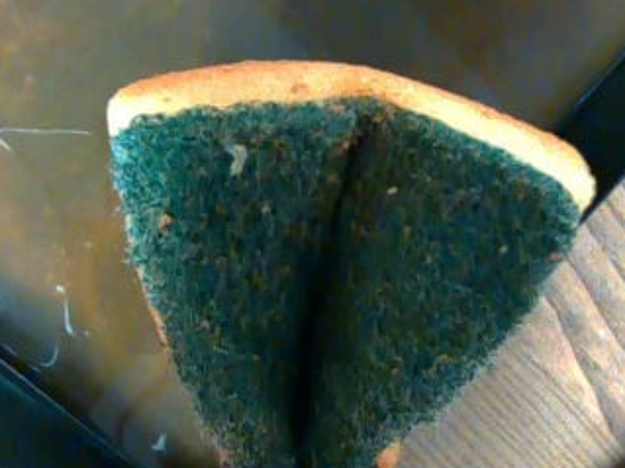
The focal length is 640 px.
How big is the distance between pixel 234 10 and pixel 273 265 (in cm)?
13.2

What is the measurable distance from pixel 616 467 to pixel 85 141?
0.223 metres

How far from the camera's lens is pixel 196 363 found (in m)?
0.068

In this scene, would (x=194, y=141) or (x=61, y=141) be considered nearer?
(x=194, y=141)

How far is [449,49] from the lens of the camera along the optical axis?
0.197 meters

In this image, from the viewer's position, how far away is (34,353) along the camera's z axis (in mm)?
180

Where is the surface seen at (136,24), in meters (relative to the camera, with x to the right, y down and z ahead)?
(-0.049, -0.058, 0.175)

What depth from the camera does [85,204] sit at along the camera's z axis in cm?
17.8

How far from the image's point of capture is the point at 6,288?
0.176 m

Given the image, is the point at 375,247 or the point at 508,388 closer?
the point at 375,247

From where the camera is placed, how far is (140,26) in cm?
17.5

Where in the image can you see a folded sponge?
(339,277)

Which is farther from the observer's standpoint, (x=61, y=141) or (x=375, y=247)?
(x=61, y=141)

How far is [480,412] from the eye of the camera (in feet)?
0.738

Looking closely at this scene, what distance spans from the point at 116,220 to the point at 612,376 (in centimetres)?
18.4

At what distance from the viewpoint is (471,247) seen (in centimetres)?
6.6

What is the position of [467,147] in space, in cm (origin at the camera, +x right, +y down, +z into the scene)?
(1.6, -0.9, 6.5)
